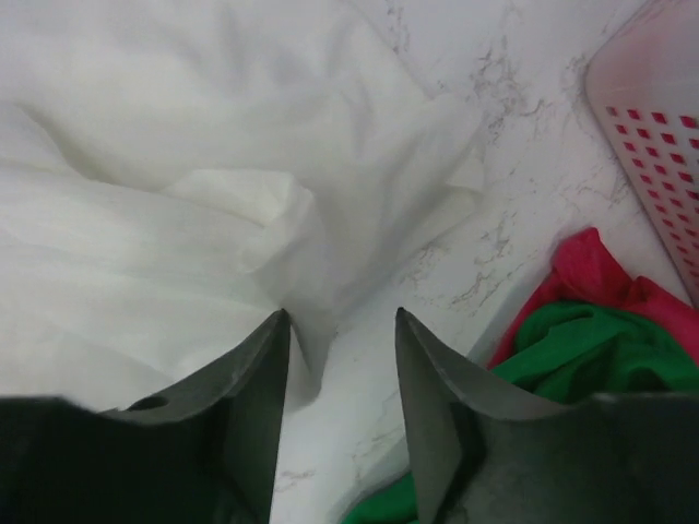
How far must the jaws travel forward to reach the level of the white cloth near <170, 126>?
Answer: 64 millimeters
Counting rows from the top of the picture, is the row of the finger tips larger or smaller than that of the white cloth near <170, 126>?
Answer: Larger
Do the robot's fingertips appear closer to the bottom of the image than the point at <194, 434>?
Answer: No
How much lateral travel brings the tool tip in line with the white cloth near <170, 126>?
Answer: Left by 65 millimeters
